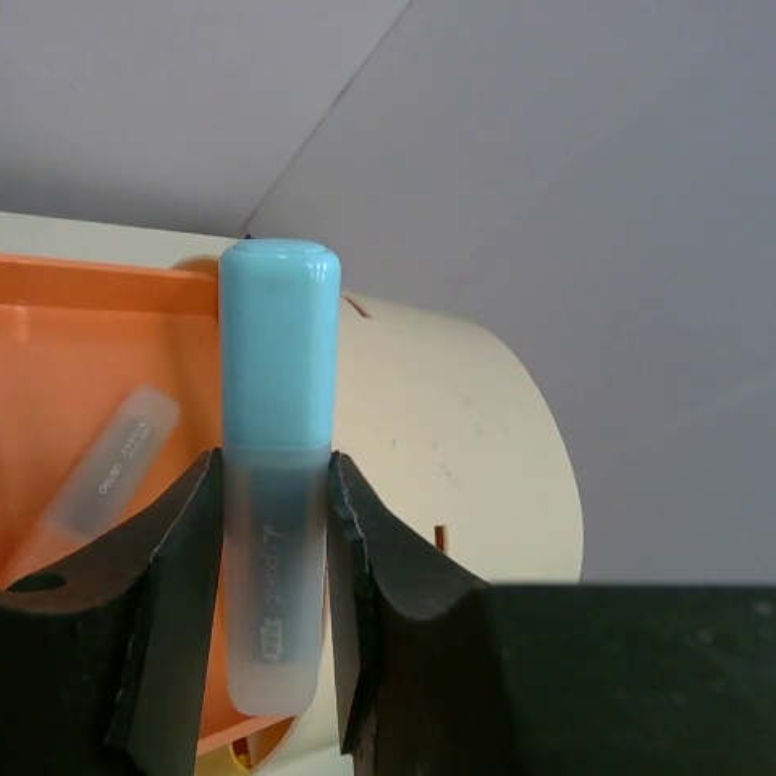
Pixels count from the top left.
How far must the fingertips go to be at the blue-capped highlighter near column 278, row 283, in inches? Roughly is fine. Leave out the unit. 2
